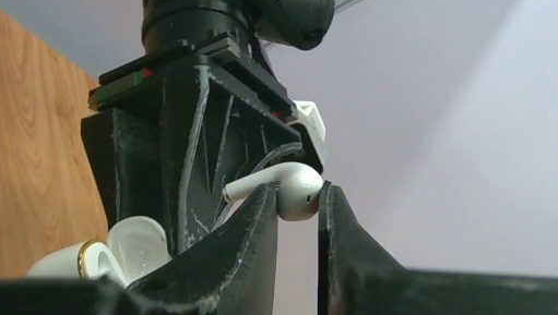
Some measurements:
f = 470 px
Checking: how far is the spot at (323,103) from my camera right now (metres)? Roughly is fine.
around 0.79 metres
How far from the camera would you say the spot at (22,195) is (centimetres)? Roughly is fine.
around 45 centimetres
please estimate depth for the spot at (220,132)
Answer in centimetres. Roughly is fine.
around 21 centimetres
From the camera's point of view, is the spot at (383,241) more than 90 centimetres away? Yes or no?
no
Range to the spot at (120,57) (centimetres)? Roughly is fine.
around 79 centimetres
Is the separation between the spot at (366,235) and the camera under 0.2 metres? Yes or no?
yes
